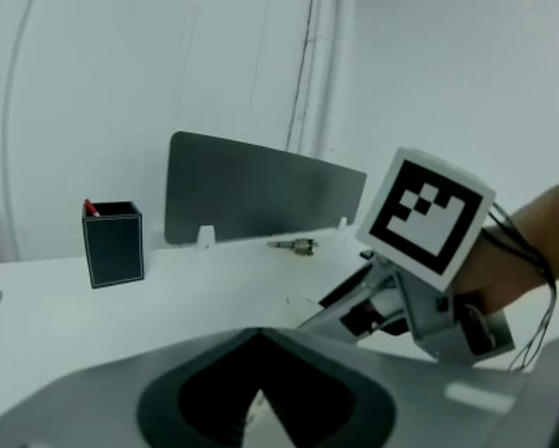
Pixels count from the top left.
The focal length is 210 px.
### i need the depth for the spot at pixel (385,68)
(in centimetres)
I'd estimate 80.8 centimetres.

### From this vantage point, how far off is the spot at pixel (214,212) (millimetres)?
Roughly 455 millimetres from the viewpoint.

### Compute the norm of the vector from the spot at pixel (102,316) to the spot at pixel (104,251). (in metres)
Roughly 0.094 metres in a straight line.

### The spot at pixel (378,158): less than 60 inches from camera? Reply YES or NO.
YES.

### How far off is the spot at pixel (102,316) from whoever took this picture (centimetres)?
The camera is 21.1 centimetres from the spot at pixel (102,316).

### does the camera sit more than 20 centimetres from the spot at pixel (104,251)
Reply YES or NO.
YES.

